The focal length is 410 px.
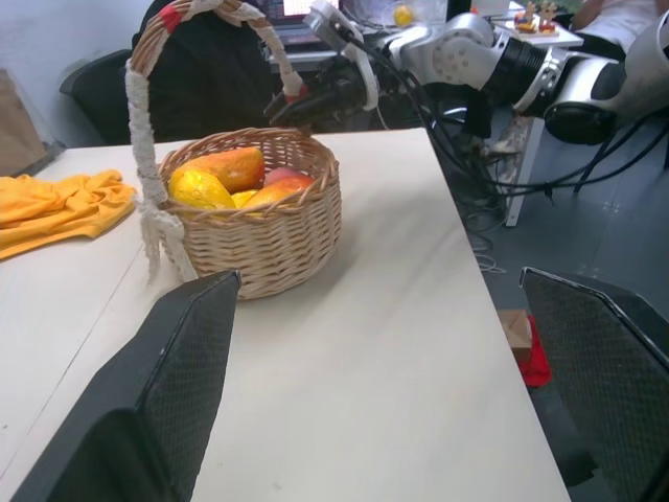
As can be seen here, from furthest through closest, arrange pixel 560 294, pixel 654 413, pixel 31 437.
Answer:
1. pixel 31 437
2. pixel 560 294
3. pixel 654 413

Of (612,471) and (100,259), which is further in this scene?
(100,259)

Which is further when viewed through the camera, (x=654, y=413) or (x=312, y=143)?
(x=312, y=143)

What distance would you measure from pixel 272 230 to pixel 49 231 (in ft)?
1.224

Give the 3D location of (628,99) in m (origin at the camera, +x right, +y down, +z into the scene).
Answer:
(0.249, -0.129, 0.344)

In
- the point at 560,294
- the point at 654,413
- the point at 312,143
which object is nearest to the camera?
the point at 654,413

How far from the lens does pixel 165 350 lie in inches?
2.48

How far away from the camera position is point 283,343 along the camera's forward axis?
353 millimetres

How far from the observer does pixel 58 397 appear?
340 millimetres

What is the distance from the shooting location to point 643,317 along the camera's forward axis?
0.068 m

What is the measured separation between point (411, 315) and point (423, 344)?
34 millimetres

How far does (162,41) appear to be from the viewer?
0.277 metres

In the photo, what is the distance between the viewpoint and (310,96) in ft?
1.292

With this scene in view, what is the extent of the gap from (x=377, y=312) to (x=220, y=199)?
180 millimetres

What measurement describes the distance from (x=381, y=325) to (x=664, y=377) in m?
0.312

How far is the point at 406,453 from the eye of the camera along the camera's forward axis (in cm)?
27.9

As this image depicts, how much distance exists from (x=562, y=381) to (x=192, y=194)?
347 mm

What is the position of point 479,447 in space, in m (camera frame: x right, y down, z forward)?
(0.100, 0.134, 0.281)

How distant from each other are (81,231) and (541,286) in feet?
1.875

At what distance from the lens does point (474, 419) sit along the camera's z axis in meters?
0.297

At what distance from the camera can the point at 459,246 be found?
45.1 cm

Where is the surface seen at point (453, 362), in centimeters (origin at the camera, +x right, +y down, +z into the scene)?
(9.7, 9.0, 33.6)

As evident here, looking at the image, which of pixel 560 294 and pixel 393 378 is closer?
pixel 560 294
